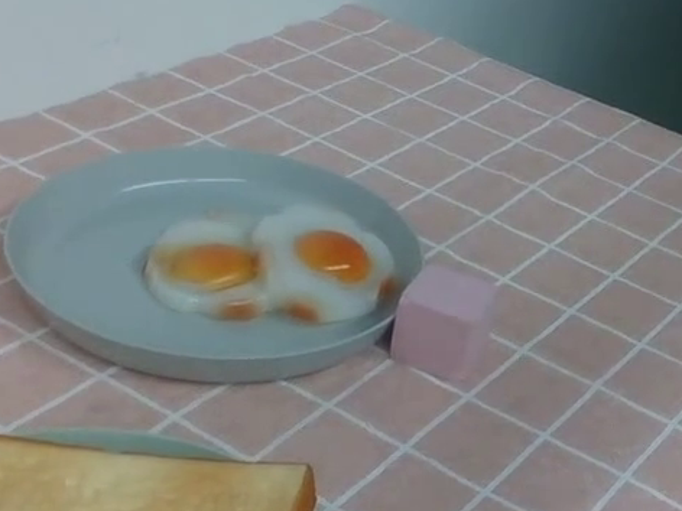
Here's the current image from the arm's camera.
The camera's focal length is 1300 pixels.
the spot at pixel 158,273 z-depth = 61.7 cm
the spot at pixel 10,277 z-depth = 61.7 cm
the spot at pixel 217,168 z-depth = 71.0 cm
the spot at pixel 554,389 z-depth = 60.6 cm
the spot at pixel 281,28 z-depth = 92.8 cm
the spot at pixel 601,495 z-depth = 54.1 cm
